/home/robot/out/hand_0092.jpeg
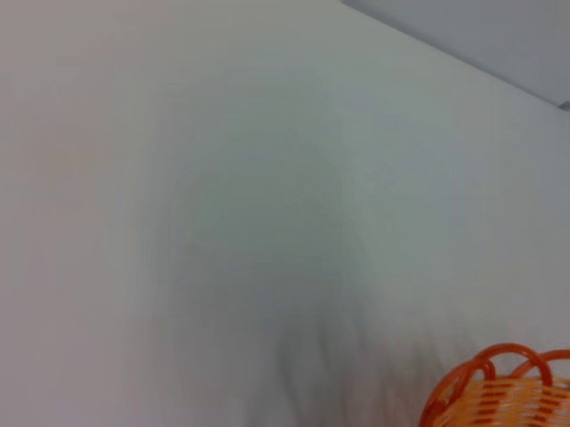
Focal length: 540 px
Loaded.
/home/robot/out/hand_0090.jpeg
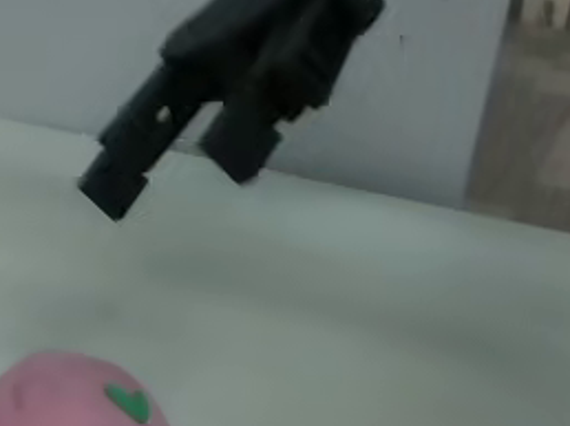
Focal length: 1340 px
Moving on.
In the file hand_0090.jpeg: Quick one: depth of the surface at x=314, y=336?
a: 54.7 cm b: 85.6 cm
a
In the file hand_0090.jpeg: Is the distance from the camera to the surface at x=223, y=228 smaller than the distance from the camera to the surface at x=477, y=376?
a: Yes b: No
b
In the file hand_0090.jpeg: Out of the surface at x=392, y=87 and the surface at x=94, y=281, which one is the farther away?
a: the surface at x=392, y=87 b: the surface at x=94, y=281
a
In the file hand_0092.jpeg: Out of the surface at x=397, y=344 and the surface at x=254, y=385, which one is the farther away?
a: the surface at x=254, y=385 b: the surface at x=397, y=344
b
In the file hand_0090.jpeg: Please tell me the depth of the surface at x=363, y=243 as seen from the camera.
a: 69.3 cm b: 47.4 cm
a
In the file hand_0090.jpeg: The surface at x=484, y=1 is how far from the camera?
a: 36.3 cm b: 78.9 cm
b
